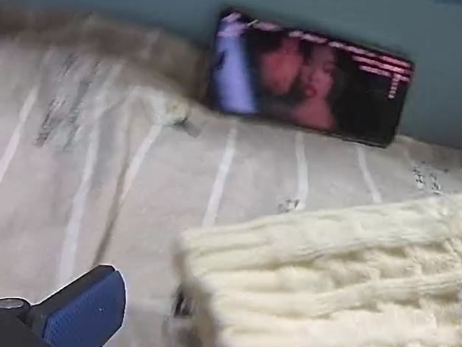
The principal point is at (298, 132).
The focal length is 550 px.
Tell me the coordinates of the phone in the camera's frame of reference, where the axes are x right, y down, z forward, in centimeters.
Answer:
(-0.5, -4.5, 41.1)
